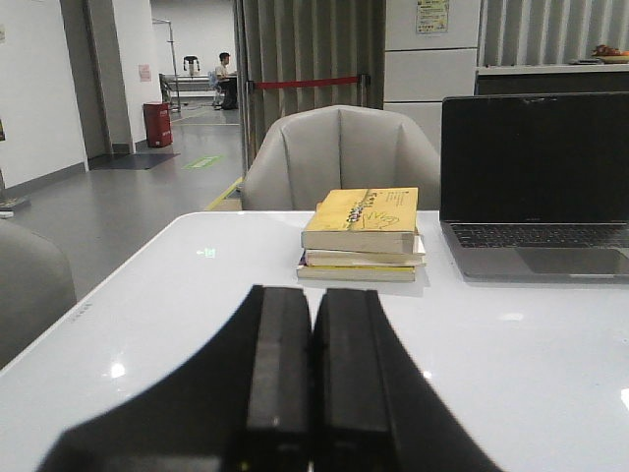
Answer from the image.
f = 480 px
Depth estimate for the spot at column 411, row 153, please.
113 centimetres.
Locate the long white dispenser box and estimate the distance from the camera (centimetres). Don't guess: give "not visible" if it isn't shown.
not visible
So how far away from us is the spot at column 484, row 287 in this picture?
60 centimetres.
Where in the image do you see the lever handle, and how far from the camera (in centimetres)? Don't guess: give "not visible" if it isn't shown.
not visible
